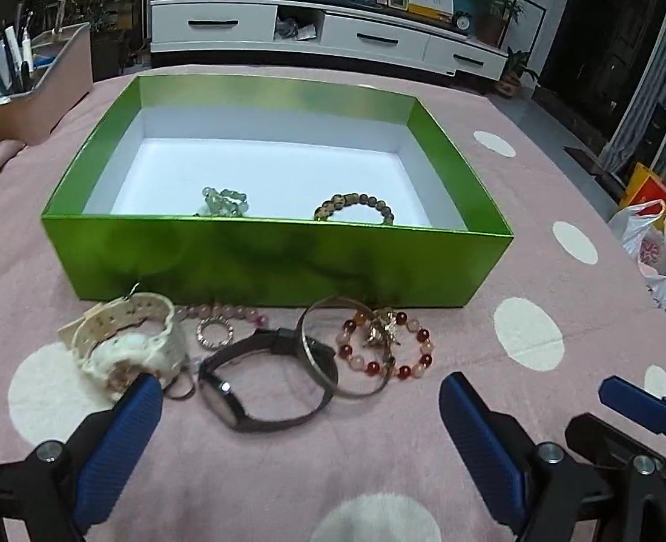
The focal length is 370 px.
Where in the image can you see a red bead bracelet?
(385, 347)

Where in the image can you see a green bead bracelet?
[226,203]

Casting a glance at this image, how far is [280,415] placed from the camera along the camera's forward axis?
0.621ft

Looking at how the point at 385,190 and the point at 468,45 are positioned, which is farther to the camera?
the point at 468,45

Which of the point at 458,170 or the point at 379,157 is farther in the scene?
the point at 379,157

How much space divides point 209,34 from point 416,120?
1.610 metres

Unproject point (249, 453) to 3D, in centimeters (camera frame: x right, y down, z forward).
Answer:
(-4.1, 9.4, 17.2)

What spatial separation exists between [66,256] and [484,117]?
2.052ft

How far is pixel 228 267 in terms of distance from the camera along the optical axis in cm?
19.9

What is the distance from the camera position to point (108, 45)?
1.183 metres

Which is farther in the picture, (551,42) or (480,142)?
(551,42)

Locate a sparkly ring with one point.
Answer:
(214, 332)

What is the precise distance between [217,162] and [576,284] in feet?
1.225

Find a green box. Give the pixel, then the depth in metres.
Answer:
[273,258], 0.199 metres

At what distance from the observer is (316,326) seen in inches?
9.15

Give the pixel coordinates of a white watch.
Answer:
(130, 339)

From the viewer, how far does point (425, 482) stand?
0.178 m

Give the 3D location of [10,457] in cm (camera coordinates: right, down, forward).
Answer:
(-17.3, 10.4, 12.6)

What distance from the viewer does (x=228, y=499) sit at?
0.153 m

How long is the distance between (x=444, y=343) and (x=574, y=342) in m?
0.138

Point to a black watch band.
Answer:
(266,385)

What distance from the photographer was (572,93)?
220.8 cm

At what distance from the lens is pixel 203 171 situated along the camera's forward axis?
0.308 metres
